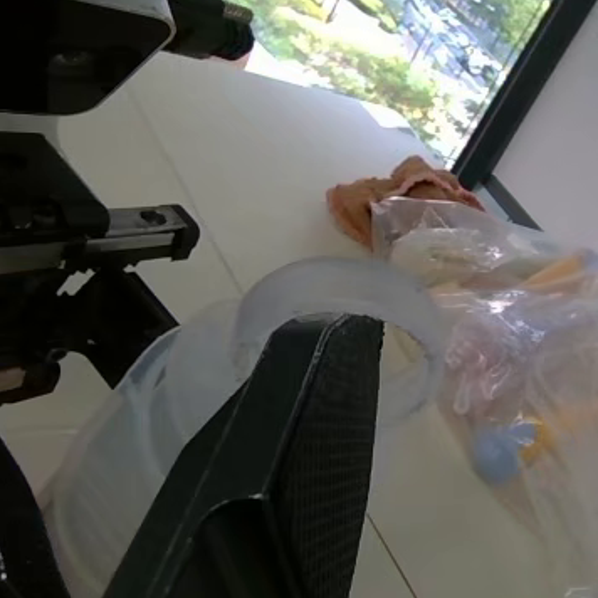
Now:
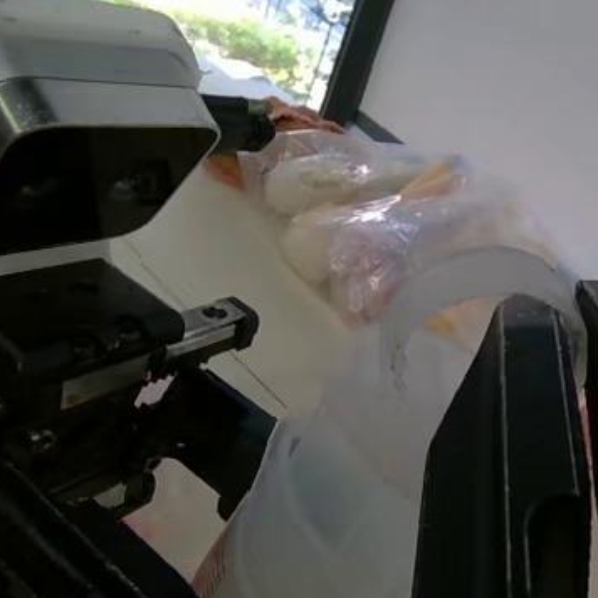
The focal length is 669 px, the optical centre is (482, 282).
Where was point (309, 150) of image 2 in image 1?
[445, 223]
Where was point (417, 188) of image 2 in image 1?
[546, 283]
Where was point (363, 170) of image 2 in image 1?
[495, 253]
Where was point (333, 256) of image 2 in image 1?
[449, 347]
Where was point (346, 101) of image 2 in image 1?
[482, 163]
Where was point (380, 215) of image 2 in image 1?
[504, 309]
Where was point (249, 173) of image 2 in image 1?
[378, 235]
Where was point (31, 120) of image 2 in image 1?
moved
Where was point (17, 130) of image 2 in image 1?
moved
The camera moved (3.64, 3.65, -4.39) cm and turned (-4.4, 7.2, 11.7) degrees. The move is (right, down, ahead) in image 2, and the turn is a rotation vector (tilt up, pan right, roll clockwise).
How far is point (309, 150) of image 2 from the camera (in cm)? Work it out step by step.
In image 1: (445, 223)
Lens distortion: small
With the camera's turn undone = (445, 223) rotated by (4.4, -7.2, -11.7) degrees = (343, 187)
Disparity in y = 187 − 150 = 37 px
Pixels from centre = 187 − 282 = -95 px
Depth = (focal length × move down − pixels from centre × move ahead) ÷ disparity = (669 × 3.65 − (-95) × (-4.39)) ÷ 37 = (2441.85 − 417.05) ÷ 37 = 2024.8 ÷ 37 = 54.7 cm
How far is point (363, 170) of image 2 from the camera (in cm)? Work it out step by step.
In image 1: (495, 253)
Lens distortion: small
With the camera's turn undone = (495, 253) rotated by (4.4, -7.2, -11.7) degrees = (399, 208)
Disparity in y = 208 − 170 = 38 px
Pixels from centre = 208 − 282 = -74 px
Depth = (focal length × move down − pixels from centre × move ahead) ÷ disparity = (669 × 3.65 − (-74) × (-4.39)) ÷ 38 = (2441.85 − 324.86) ÷ 38 = 2116.99 ÷ 38 = 55.7 cm
